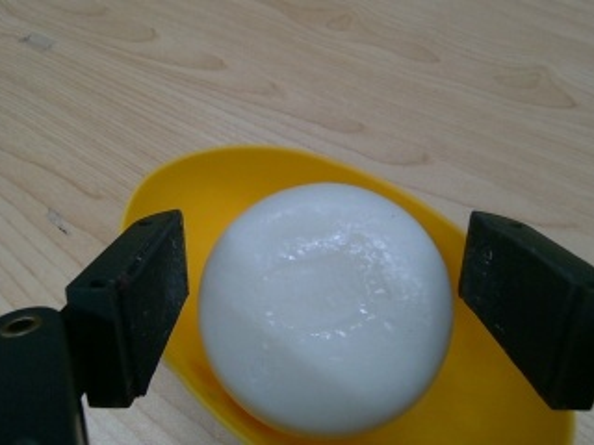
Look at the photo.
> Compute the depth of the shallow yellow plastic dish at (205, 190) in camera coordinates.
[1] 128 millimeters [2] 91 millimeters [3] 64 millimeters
1
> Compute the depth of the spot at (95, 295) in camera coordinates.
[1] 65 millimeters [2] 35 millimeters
1
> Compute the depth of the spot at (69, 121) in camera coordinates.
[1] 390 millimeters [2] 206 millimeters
2
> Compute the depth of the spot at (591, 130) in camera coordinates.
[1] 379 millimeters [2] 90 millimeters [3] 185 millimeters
3
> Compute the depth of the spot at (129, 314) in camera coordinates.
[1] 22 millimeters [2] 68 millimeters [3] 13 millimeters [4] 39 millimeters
2
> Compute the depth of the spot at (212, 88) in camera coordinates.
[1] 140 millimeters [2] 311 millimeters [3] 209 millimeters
3
